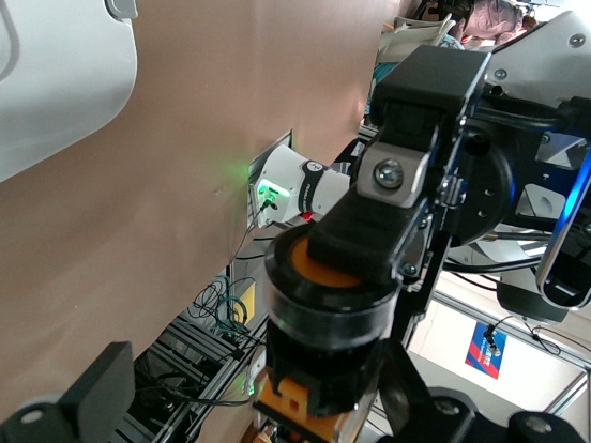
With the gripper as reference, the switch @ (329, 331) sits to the right.
